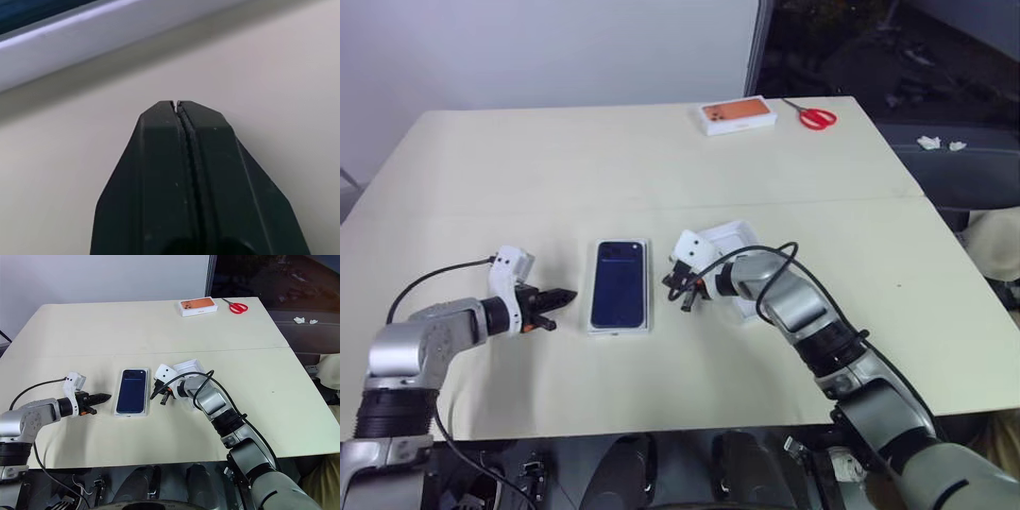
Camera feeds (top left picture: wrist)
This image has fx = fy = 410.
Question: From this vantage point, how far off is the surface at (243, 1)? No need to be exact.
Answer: about 120 mm

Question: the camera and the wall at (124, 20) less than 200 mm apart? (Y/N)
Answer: Y

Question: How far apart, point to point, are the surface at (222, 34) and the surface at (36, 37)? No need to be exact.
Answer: about 54 mm

